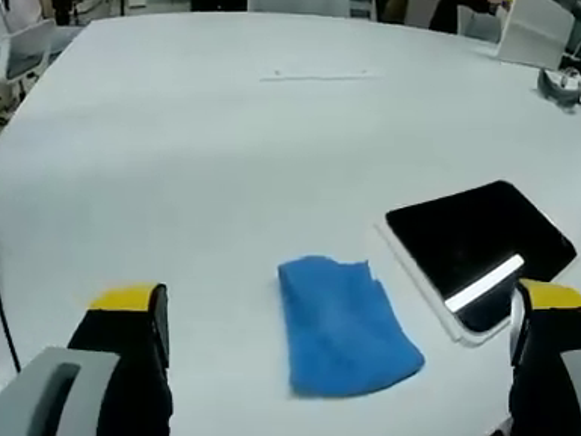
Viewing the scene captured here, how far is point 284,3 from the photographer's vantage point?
1.052 m

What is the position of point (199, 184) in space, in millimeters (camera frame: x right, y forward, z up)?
(-97, 332, 33)

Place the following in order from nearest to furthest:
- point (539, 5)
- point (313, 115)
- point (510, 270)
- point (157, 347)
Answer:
1. point (157, 347)
2. point (510, 270)
3. point (313, 115)
4. point (539, 5)

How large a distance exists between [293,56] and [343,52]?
0.518 feet

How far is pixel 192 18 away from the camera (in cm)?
87.8

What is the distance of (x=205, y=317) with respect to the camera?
0.756 feet

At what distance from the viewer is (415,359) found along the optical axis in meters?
0.210

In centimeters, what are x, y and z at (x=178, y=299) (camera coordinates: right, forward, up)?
(-8.8, 23.7, -6.7)

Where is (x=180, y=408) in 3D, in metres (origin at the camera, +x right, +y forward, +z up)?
(-0.076, 0.178, -0.130)

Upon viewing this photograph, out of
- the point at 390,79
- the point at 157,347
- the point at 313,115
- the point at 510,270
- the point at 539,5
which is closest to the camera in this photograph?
the point at 157,347

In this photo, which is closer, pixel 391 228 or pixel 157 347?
pixel 157 347

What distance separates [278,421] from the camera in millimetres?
181

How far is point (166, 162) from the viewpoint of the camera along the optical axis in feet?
1.150

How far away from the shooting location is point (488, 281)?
0.263m

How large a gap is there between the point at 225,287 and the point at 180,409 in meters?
0.107

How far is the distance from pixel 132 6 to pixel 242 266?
3648mm

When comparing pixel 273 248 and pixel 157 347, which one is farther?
pixel 273 248

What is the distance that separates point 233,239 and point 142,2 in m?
3.445

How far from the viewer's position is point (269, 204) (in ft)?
1.054

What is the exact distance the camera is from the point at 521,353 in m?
0.072

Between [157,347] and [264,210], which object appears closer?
[157,347]

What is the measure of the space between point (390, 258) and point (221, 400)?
19.0 cm

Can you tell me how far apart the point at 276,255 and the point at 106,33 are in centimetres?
91.0
